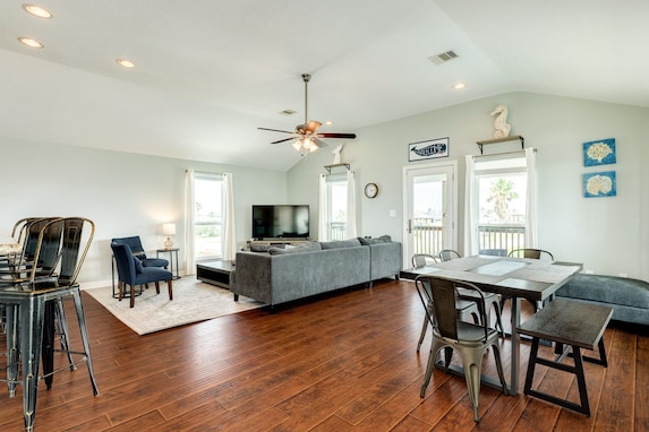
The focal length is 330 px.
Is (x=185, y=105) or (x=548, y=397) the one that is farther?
(x=185, y=105)

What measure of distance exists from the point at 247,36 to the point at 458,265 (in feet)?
9.96

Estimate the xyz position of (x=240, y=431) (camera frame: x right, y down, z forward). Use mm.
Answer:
(-483, 1253, 1938)

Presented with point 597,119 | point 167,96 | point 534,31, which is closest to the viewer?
point 534,31

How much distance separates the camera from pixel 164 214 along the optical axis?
263 inches

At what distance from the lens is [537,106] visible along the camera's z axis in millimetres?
4664

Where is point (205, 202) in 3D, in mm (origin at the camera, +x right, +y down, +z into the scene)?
(-2629, -290, 7433)

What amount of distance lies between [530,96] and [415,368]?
4.29 meters

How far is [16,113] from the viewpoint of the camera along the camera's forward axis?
4.72m

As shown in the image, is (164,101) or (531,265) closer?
(531,265)

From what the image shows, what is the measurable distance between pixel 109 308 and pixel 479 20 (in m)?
5.41

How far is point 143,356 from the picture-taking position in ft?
9.73

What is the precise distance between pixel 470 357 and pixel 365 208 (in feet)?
16.0

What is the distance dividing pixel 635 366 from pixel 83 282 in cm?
725

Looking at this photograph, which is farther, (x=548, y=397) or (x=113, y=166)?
(x=113, y=166)

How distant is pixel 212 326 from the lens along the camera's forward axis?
12.2ft

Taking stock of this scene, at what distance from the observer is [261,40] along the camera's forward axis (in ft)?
11.0

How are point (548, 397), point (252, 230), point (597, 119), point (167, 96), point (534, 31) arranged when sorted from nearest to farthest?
1. point (548, 397)
2. point (534, 31)
3. point (597, 119)
4. point (167, 96)
5. point (252, 230)

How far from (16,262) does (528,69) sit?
5560 mm

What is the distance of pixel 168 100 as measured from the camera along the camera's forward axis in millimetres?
5259

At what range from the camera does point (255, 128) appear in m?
6.62

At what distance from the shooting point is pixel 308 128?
4.16 m

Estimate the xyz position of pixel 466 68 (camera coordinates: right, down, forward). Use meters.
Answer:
(1.79, -1.87, 4.11)
